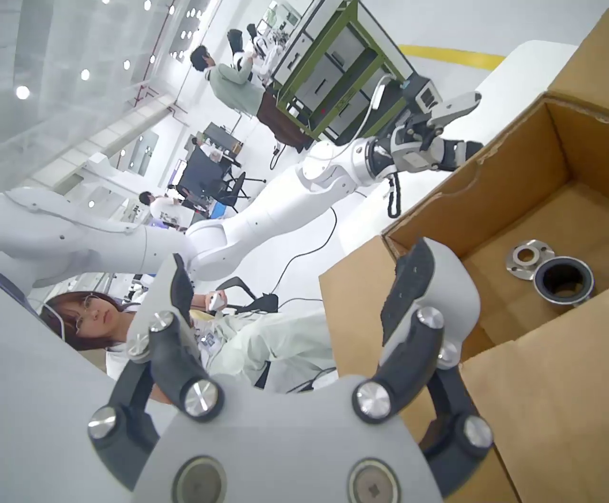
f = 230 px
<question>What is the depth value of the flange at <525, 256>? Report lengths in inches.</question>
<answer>11.0 in</answer>
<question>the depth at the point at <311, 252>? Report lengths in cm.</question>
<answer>184.2 cm</answer>
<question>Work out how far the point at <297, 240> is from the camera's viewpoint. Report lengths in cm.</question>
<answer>211.0 cm</answer>
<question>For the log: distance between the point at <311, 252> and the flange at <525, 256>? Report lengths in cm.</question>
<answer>157.5 cm</answer>
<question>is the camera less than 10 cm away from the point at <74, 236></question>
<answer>no</answer>
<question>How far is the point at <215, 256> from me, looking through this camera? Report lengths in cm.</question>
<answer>43.3 cm</answer>
